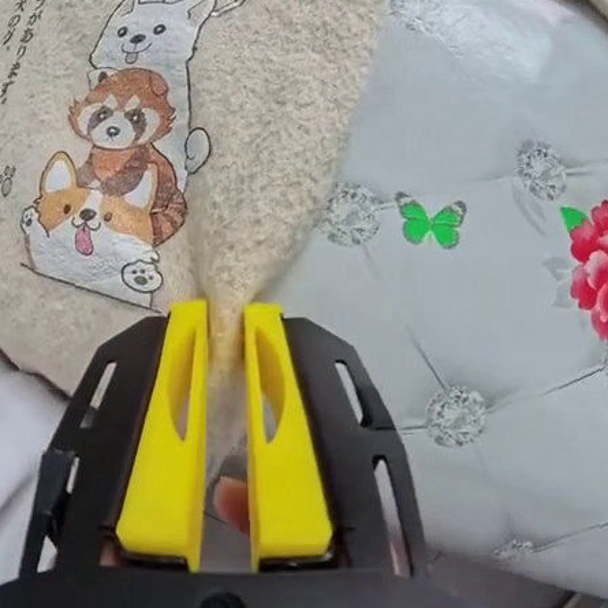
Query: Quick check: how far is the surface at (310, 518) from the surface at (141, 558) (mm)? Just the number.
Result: 31
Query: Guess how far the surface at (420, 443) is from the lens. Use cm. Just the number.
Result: 20
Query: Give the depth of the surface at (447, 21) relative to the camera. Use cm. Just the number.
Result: 20
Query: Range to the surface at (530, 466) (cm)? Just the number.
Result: 20
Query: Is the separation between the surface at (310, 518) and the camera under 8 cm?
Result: Yes.
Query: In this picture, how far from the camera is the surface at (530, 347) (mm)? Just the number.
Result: 201
